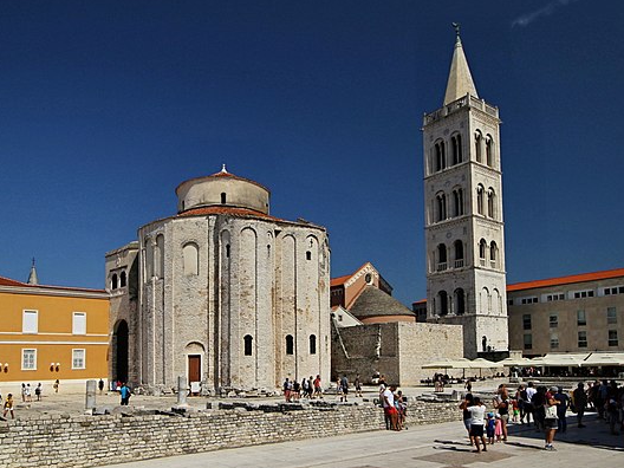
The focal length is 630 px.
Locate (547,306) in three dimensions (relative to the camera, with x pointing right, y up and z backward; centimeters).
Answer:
(2313, -721, -6470)

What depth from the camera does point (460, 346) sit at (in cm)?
5416

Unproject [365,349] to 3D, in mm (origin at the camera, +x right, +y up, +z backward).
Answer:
(4092, -8909, -49270)

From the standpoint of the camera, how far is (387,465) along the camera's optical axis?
13673mm

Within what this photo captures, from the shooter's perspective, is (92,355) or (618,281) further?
(618,281)

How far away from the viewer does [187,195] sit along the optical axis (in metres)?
47.4

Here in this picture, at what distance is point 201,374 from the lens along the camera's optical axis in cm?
3922

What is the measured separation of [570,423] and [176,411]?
44.3 feet

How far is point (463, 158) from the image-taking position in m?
63.1

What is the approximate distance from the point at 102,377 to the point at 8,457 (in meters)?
33.5

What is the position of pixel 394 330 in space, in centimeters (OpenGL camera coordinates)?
(600, -713, -4734)

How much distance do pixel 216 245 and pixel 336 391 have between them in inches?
478

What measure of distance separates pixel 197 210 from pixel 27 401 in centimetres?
1776

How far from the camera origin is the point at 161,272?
4111cm

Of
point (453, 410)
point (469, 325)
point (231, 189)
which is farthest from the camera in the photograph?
point (469, 325)

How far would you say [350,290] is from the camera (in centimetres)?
6493

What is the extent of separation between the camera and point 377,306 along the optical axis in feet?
202

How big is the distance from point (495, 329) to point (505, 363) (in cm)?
2541

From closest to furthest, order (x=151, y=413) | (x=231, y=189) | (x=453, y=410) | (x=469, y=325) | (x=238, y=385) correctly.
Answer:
(x=151, y=413), (x=453, y=410), (x=238, y=385), (x=231, y=189), (x=469, y=325)

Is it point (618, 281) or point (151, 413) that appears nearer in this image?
point (151, 413)

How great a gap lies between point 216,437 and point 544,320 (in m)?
55.2

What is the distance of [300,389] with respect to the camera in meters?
38.9

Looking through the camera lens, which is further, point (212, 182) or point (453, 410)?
point (212, 182)
